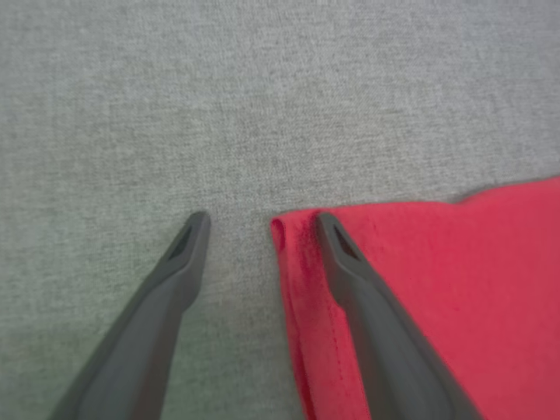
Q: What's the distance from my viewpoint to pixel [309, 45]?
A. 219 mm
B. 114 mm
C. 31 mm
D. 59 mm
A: B
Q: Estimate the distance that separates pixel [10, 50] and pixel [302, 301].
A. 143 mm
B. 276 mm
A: A
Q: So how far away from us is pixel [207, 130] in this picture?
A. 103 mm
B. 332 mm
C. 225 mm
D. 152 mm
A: A
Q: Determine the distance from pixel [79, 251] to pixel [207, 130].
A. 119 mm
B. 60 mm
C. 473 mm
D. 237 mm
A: B
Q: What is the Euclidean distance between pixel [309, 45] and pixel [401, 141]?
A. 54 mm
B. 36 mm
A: A
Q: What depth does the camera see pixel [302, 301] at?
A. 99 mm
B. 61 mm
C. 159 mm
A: A
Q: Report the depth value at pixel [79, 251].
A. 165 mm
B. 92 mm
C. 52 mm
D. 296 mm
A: B
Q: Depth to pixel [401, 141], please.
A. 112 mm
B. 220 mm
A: A
